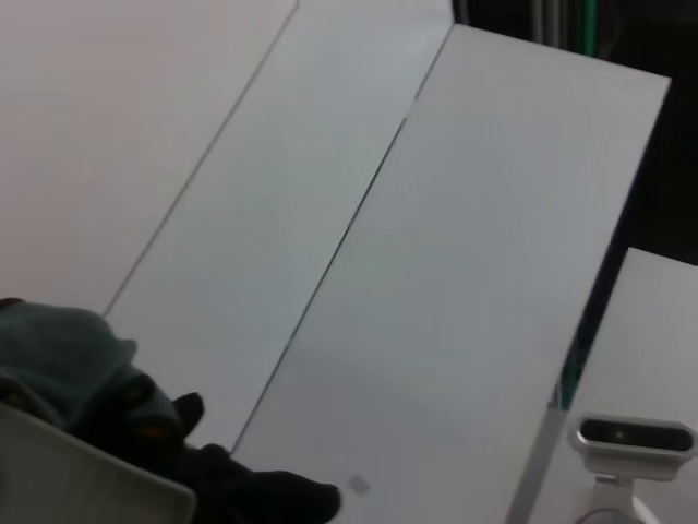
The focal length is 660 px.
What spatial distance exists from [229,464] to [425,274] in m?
0.529

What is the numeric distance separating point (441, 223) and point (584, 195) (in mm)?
233

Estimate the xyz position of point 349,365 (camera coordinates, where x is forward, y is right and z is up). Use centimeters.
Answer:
(100.6, 1.2, -15.2)

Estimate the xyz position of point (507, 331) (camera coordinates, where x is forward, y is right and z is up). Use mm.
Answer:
(1006, 250, -100)

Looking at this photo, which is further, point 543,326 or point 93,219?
point 543,326

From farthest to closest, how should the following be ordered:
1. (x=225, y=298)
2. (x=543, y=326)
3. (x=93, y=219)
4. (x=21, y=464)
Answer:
(x=543, y=326) > (x=225, y=298) > (x=93, y=219) > (x=21, y=464)

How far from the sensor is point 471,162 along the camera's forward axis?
1124 millimetres

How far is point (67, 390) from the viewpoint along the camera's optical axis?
1.319ft

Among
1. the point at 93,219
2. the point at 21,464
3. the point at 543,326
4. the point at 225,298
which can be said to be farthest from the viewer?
the point at 543,326

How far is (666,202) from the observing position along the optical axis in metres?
4.010

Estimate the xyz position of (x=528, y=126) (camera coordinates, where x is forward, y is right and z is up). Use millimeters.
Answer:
(1143, 319, 238)

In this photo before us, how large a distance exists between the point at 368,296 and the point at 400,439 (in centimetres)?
22.4

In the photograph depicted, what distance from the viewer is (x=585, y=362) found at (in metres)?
1.567

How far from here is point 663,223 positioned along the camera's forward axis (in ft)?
13.481

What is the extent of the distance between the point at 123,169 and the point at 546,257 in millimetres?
688

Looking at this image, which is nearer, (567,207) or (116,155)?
(116,155)

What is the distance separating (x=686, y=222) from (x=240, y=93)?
3.979 m

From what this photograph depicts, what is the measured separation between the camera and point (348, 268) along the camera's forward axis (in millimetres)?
1068

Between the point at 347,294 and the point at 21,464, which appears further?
the point at 347,294

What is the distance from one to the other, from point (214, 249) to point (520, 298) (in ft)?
1.657

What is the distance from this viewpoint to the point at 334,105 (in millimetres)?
925

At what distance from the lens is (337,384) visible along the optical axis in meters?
0.996

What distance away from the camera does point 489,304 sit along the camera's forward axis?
102.6 cm
